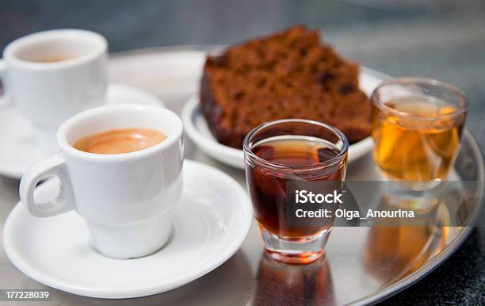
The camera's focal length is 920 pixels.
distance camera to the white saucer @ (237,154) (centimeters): 50
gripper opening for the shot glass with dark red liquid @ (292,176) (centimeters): 4
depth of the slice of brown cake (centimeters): 55
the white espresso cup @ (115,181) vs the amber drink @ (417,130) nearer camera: white espresso cup
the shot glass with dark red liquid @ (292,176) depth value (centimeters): 42
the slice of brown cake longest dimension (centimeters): 10
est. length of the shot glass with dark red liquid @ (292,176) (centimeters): 7
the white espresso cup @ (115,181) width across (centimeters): 7
